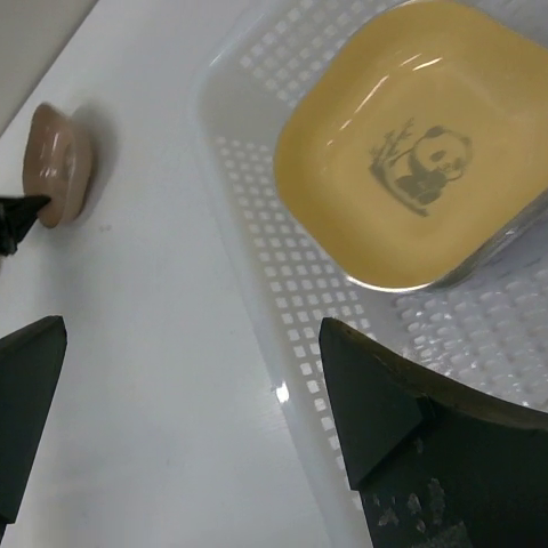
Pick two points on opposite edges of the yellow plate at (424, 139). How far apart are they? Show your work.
True span ≈ 13.7 cm
Edge pixels: (344, 46), (504, 224)
Apparent span = √((504 − 344)² + (224 − 46)²) = 239 px
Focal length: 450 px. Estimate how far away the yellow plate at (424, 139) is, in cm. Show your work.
Depth = focal length × true span / apparent span = 450 × 13.7 / 239 = 25.8 cm
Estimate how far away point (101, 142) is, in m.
0.566
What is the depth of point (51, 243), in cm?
62.2
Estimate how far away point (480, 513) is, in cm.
6.4
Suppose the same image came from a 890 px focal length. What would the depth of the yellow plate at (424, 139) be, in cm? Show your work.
Depth = focal length × true span / apparent span = 890 × 13.7 / 239 = 51.0 cm
